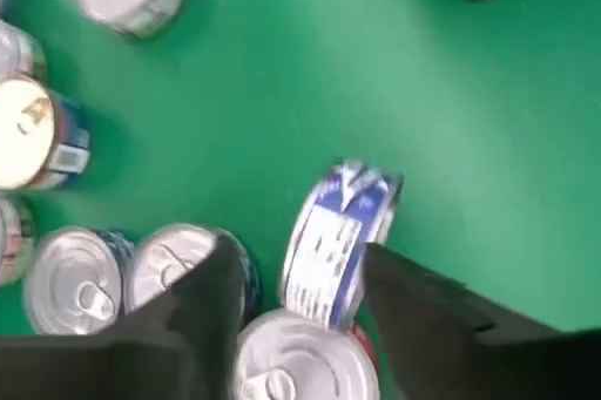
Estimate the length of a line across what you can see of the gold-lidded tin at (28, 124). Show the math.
Real size ≈ 8.2 cm
Edge pixels: (28, 79), (28, 188)
Apparent size = 188 − 79 = 109 px
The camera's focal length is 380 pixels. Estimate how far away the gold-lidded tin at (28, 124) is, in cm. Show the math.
Depth = focal length × real size ÷ apparent size = 380 × 8.2 ÷ 109 = 28.6 cm
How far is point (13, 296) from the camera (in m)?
0.319
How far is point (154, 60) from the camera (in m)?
0.295
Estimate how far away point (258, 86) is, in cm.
26.5
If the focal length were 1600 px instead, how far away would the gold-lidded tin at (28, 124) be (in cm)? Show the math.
Depth = focal length × real size ÷ apparent size = 1600 × 8.2 ÷ 109 = 120.4 cm
